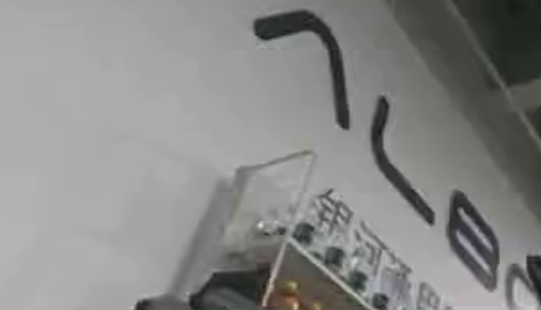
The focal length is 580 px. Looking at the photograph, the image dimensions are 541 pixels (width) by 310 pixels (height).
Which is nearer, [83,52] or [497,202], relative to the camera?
[83,52]

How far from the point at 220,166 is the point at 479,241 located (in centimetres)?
89.8

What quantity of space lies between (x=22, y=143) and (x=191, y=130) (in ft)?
0.90

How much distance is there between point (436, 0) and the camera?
67.59 inches

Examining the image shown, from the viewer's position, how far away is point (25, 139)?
851 millimetres

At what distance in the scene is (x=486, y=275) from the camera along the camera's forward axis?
1.59 meters

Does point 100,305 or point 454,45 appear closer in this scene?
point 100,305

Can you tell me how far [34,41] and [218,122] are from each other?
0.32m

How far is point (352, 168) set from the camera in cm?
129.6

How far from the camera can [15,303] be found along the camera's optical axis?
798mm

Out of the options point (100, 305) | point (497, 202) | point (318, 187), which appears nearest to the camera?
point (100, 305)

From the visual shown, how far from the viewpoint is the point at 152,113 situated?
0.99 meters

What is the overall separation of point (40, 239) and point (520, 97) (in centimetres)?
154.5

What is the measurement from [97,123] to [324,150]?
1.623ft

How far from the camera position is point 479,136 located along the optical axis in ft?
5.72

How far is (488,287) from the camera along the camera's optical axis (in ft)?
5.18

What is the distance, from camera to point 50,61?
0.90 m

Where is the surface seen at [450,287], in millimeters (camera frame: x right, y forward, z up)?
(461, 1447, -341)

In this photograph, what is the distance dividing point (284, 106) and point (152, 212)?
377mm

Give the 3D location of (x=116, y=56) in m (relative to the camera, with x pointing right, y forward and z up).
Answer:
(-0.238, 0.972, 0.158)

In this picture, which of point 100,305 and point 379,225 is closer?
point 100,305

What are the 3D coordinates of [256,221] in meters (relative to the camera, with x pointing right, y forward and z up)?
(-0.020, 1.049, -0.117)

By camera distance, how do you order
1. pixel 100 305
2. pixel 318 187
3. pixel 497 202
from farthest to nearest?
pixel 497 202 → pixel 318 187 → pixel 100 305
